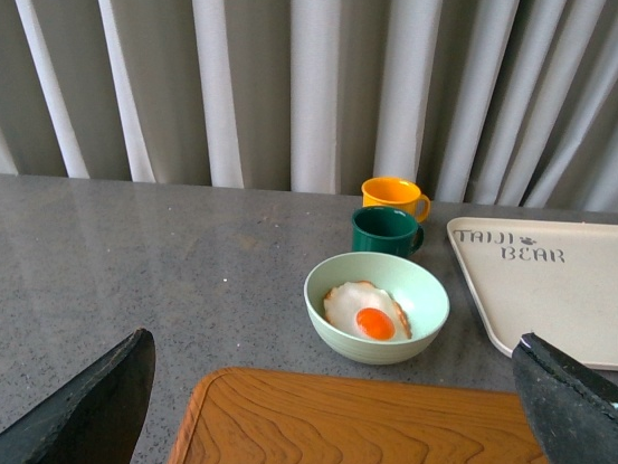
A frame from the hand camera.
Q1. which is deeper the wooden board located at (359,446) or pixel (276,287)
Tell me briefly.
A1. Pixel (276,287) is further away.

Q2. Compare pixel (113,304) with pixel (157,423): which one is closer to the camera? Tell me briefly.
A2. Pixel (157,423) is in front.

